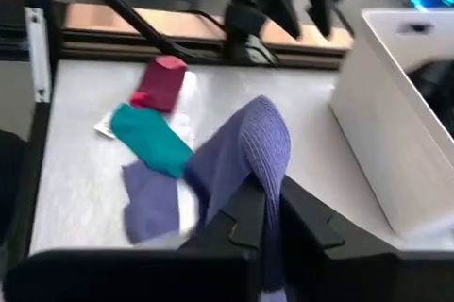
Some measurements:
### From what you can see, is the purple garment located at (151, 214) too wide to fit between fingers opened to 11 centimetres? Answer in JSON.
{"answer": false}

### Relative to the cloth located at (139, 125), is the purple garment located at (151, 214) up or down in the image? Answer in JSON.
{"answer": "down"}

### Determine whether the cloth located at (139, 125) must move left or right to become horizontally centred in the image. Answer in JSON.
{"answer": "right"}

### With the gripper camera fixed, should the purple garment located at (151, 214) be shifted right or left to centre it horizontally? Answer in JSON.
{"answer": "right"}

